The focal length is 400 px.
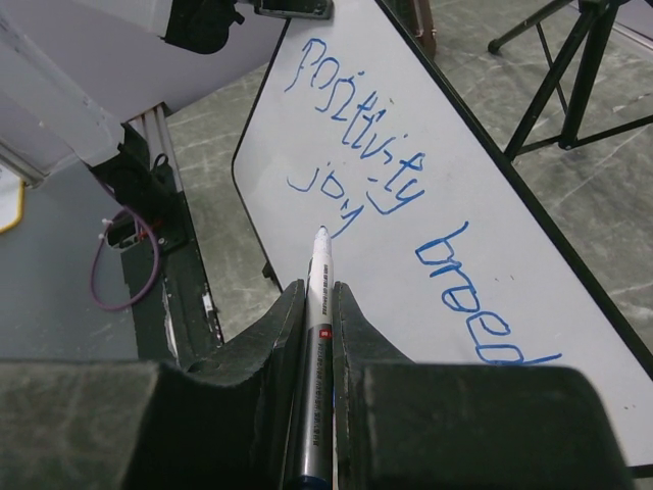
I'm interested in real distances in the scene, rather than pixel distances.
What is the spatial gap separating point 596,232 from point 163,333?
559mm

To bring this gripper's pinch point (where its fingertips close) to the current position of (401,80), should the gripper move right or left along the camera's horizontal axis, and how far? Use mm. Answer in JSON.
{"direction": "right", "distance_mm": 53}

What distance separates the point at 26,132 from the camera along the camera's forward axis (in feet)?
2.53

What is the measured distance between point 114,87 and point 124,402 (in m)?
0.92

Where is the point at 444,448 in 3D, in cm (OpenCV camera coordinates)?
(0.9, 1.6, 3.1)

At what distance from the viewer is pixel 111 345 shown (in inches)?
22.11

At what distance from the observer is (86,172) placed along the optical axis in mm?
800

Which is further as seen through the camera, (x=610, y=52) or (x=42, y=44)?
(x=42, y=44)

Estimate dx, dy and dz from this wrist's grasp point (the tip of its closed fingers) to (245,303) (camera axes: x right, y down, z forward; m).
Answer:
(-0.114, 0.063, 0.392)

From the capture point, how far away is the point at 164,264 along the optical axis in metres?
0.61

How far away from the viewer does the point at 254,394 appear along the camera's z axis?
6.1 cm

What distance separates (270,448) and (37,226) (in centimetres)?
87.7

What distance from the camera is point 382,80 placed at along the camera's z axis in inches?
11.83

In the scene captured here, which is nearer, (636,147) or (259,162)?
(259,162)

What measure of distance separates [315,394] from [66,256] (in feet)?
2.43

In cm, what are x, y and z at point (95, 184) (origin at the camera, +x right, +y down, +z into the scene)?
(-45.8, -11.3, 76.8)

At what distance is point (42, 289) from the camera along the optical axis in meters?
0.66

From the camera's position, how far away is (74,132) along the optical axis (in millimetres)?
504

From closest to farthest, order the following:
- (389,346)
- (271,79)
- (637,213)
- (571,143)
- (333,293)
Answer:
1. (389,346)
2. (333,293)
3. (271,79)
4. (637,213)
5. (571,143)

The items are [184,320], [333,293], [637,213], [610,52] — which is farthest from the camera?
[610,52]

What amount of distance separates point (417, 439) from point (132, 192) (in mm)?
647

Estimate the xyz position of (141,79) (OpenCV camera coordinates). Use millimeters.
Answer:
(-384, -326, 795)

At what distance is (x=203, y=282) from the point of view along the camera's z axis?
0.58m

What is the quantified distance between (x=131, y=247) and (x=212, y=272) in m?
0.17

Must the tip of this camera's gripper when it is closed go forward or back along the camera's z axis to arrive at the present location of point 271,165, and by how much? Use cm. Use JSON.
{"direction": "forward", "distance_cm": 29.4}

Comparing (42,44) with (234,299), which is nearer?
(234,299)

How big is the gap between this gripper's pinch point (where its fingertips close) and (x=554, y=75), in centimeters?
35.0
